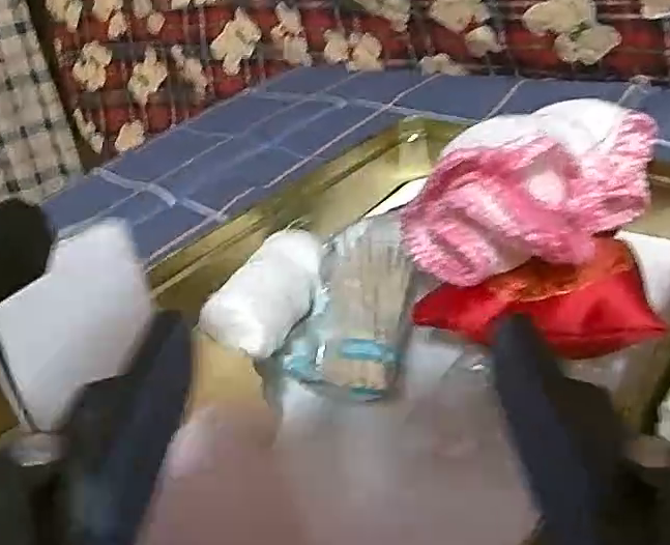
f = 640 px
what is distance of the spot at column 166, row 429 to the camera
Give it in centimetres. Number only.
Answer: 9.9
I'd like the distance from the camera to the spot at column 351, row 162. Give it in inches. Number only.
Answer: 13.2
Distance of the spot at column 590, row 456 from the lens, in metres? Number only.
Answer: 0.080
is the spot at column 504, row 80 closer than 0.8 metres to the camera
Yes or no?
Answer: Yes.
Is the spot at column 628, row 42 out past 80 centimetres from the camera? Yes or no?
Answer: No.
